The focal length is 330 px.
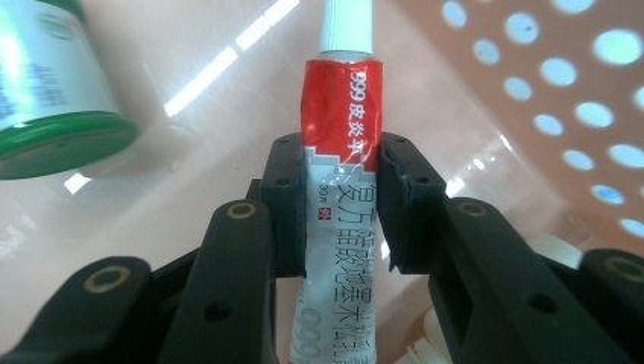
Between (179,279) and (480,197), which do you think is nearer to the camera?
(179,279)

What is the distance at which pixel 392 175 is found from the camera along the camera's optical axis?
0.086 metres

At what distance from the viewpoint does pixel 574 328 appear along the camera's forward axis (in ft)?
0.155

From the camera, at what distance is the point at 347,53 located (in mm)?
83

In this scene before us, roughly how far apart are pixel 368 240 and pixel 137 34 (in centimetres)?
10.5

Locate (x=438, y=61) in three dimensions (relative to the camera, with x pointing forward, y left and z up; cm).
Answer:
(11.9, -4.2, 4.4)

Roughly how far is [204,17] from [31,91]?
0.195ft

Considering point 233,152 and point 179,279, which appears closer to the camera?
point 179,279

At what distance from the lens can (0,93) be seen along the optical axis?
0.075 m

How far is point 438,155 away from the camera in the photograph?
0.399ft

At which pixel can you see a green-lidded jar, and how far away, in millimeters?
(47, 84), 79 millimeters

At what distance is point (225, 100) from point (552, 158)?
115 mm

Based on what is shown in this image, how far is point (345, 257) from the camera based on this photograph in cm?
9.8

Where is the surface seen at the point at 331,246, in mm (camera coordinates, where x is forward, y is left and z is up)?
(98, -3, -19)

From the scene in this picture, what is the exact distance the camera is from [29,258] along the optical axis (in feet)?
0.375

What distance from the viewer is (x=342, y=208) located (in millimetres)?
95
